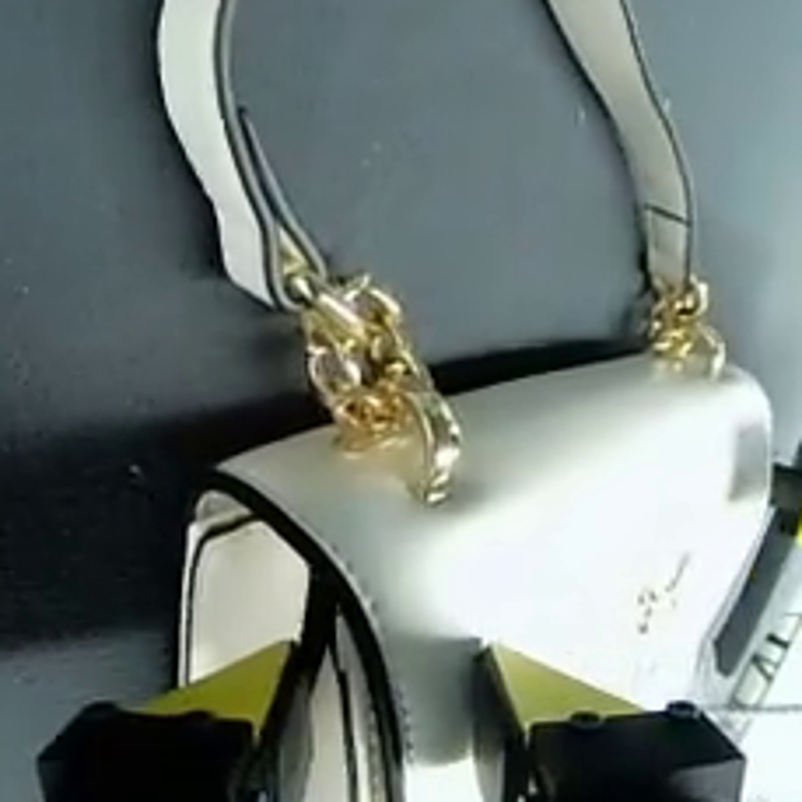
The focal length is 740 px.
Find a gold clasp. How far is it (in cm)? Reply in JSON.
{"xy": [365, 372], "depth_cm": 12.7}
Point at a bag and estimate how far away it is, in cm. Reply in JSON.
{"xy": [569, 520], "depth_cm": 14.2}
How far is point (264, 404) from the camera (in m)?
0.133
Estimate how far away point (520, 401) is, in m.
0.163
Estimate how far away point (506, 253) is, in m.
0.172
